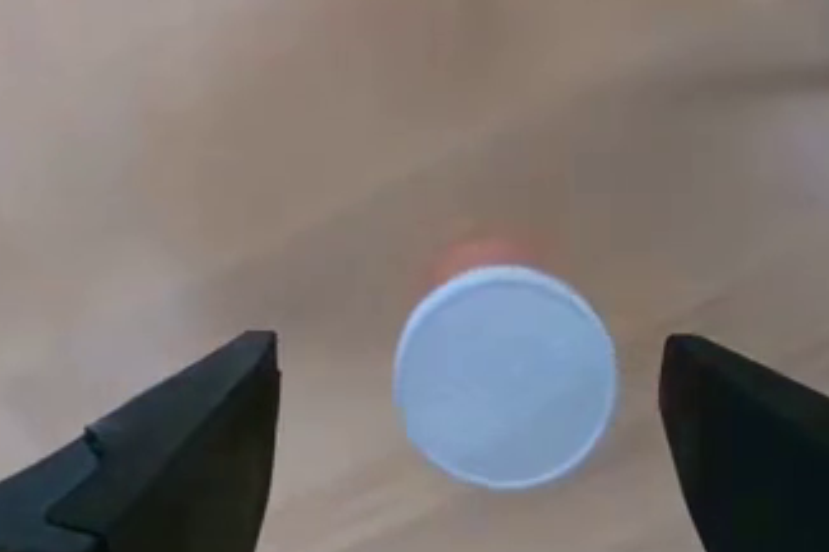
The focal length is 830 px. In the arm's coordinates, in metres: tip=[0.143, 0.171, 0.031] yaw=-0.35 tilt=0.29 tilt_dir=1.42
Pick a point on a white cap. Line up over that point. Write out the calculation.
White cap: pixel (504, 352)
Spot straight below the gripper: (488, 375)
Offset right in the image ≈ 0.001 m
Offset up in the image ≈ 0.006 m
Image right, in the arm's axes = (cos(yaw), sin(yaw)) = (cos(-0.35), sin(-0.35)) = (0.939, -0.343)
Image up, in the arm's axes = (-sin(yaw), cos(yaw)) = (0.343, 0.939)
Move = offset right × image right + offset up × image up = 0.001 × (0.939, -0.343) + 0.006 × (0.343, 0.939) = (0.003, 0.005) m
Goal = tip + move = (0.143, 0.171) + (0.003, 0.005) = (0.146, 0.176) m
Distance to move = √(0.003² + 0.005²) = 0.006 m
Already lined up (within 0.02 m)? 0.006 < 0.02, so yes
